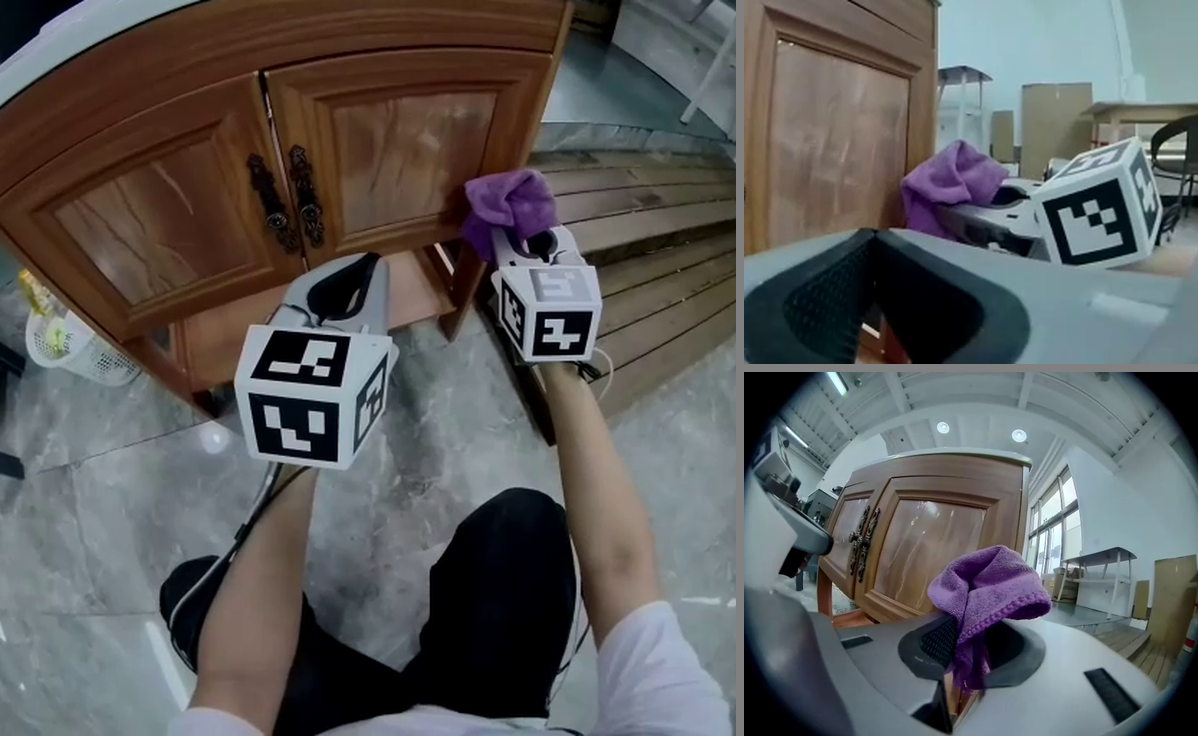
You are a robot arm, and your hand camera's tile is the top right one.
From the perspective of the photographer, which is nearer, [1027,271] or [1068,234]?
[1027,271]

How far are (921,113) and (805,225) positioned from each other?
0.191m

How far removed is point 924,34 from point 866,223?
0.246 m

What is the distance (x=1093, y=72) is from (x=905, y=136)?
2311 millimetres

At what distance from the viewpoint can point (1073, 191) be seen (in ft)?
0.550

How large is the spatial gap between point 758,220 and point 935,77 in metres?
0.271

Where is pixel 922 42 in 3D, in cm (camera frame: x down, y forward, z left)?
(-17.5, 27.1, 5.2)

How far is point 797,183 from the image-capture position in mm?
150

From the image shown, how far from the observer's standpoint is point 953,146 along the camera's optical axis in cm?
27.0

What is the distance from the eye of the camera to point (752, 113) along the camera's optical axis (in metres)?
0.100

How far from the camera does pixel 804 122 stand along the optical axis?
0.471ft

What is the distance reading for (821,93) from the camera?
153 millimetres

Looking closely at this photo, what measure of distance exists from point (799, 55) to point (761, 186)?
100 millimetres

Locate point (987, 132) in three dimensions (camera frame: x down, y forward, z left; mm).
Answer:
(-461, 2362, -162)

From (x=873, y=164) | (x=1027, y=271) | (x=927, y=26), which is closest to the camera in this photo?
(x=1027, y=271)

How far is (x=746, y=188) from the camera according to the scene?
107 mm

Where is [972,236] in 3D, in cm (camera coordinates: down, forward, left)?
(5.1, 24.2, -0.2)

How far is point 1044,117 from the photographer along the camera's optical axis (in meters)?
2.240

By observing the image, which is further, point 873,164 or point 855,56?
point 873,164

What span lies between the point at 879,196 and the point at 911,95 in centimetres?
12.4

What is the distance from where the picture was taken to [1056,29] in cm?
206.4

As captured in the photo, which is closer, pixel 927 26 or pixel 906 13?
pixel 906 13

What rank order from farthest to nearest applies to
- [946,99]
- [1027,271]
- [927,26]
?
[946,99], [927,26], [1027,271]
